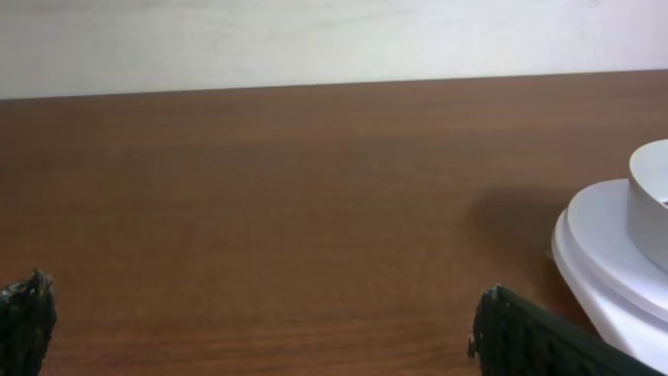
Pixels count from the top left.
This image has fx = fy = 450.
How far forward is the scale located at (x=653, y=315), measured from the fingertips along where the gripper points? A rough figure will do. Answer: 11 centimetres
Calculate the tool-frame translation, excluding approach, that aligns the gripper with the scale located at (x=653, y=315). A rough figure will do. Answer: 21 centimetres to the right, 12 centimetres down
